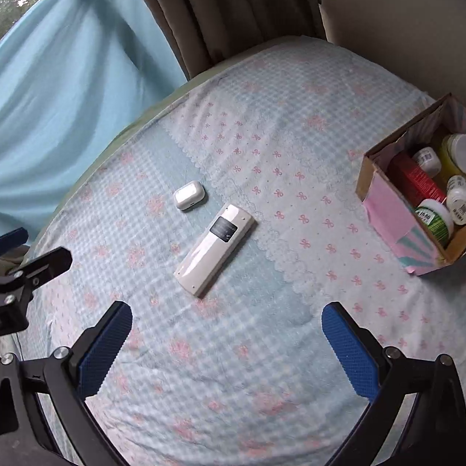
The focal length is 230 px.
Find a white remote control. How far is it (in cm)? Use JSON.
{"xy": [232, 222], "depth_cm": 34.8}
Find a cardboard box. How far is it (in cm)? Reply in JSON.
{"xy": [391, 215], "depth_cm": 23.1}
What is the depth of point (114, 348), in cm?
8.6
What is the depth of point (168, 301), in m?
0.362
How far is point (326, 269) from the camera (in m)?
0.294
